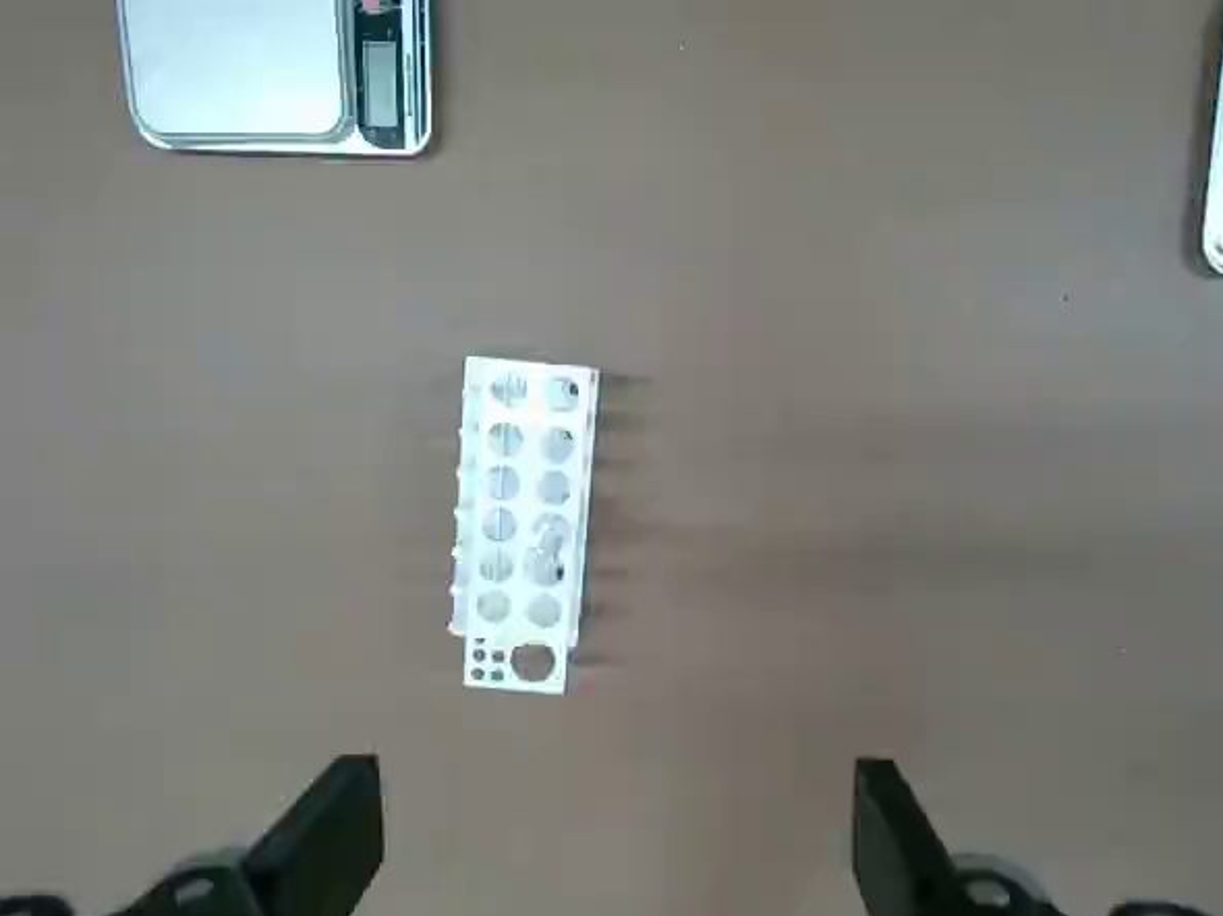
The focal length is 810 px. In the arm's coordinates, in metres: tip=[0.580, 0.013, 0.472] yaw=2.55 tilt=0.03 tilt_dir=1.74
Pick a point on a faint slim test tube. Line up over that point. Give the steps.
Faint slim test tube: at (544, 548)
Going straight down, the gripper lands at: (650, 482)
Error right in the image ≈ -0.069 m
Error up in the image ≈ -0.032 m
Image right, in the arm's axes = (cos(yaw), sin(yaw)) = (cos(2.55), sin(2.55)) = (-0.830, 0.558)
Image up, in the arm's axes = (-sin(yaw), cos(yaw)) = (-0.558, -0.830)
Move = error right × image right + error up × image up = -0.069 × (-0.830, 0.558) + (-0.032) × (-0.558, -0.830) = (0.075, -0.012) m
Target = tip + move = (0.580, 0.013) + (0.075, -0.012) = (0.655, 0.001) m
Length of the move = √(0.075² + (-0.012)²) = 0.076 m
Lined up already (within 0.02 m)? 0.076 ≥ 0.02, so no
